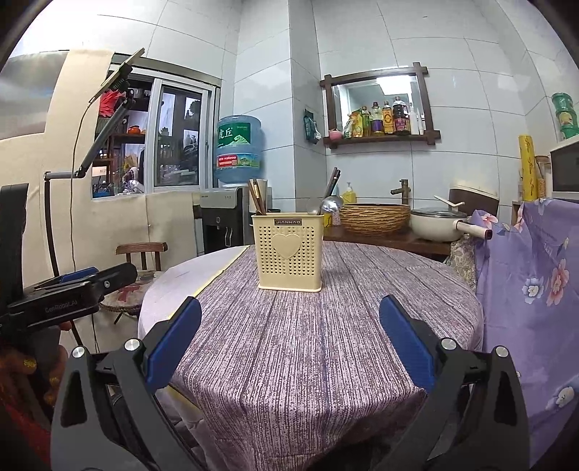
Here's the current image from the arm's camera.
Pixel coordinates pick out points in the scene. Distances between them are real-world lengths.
Operator: Distance from point (432, 214) to point (194, 388)?
Robot: 37.8 inches
Operator: Distance from point (362, 145) to point (265, 212)?
Robot: 44.4 inches
Operator: Distance from point (146, 201) to point (454, 314)?
Robot: 50.0 inches
Operator: Find the distance between point (146, 201) and the camera.
Robot: 38.2 inches
Operator: What distance separates point (362, 145) from the camera?
Robot: 52.4 inches
Operator: does point (265, 212) sit further than 10 inches away from the lens
(yes/no)
Robot: Yes
Operator: Which sits further from the lens, point (432, 214) or point (205, 61)?
Robot: Point (205, 61)
